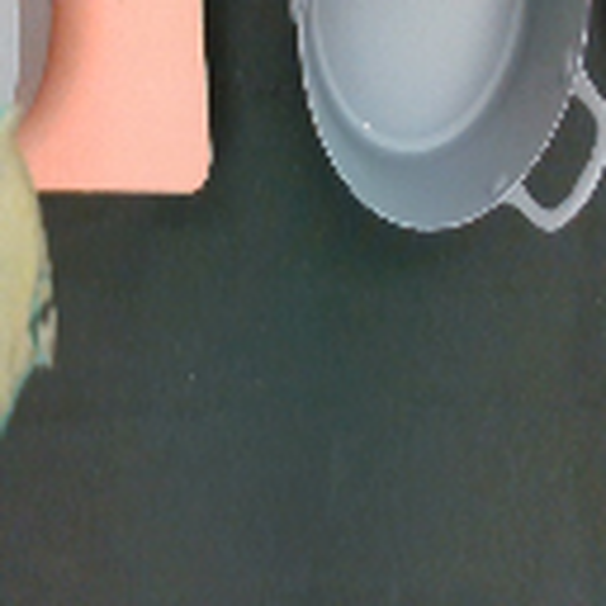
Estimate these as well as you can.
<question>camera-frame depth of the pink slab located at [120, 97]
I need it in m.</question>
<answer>0.261 m</answer>
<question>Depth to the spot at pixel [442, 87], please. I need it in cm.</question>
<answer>29.3 cm</answer>
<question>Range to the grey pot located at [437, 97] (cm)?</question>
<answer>29.4 cm</answer>
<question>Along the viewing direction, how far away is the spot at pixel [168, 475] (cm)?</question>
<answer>36.5 cm</answer>
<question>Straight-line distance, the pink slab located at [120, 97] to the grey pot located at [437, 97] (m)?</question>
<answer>0.154 m</answer>
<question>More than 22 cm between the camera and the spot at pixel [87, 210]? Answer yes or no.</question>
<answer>yes</answer>
